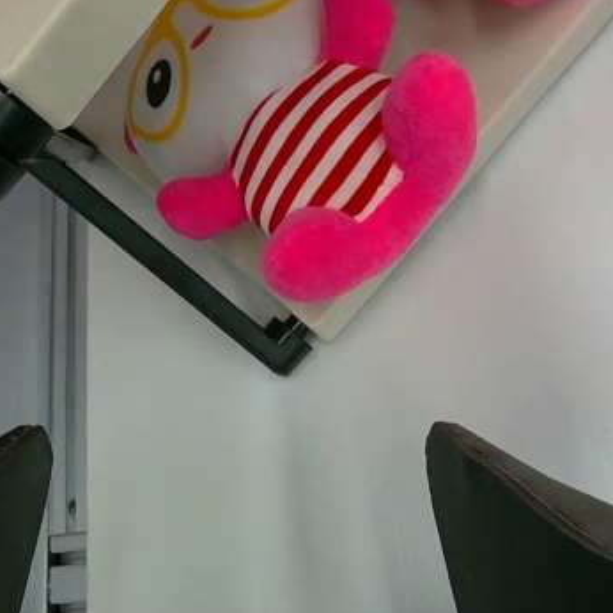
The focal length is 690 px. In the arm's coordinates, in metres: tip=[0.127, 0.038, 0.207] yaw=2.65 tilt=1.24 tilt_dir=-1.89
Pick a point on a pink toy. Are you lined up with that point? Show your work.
Pink toy: at (266, 121)
Going straight down, the gripper lands at: (429, 519)
Gap right in the image ≈ -0.032 m
Gap up in the image ≈ 0.157 m
Image right, in the arm's axes = (cos(yaw), sin(yaw)) = (cos(2.65), sin(2.65)) = (-0.882, 0.472)
Image up, in the arm's axes = (-sin(yaw), cos(yaw)) = (-0.472, -0.882)
Move = gap right · image right + gap up · image up = -0.032 · (-0.882, 0.472) + 0.157 · (-0.472, -0.882) = (-0.046, -0.154) m
Target = tip + move = (0.127, 0.038) + (-0.046, -0.154) = (0.081, -0.116) m
Distance to move = √((-0.046)² + (-0.154)²) = 0.161 m
Lined up (within 0.02 m)? 0.161 ≥ 0.02, so no
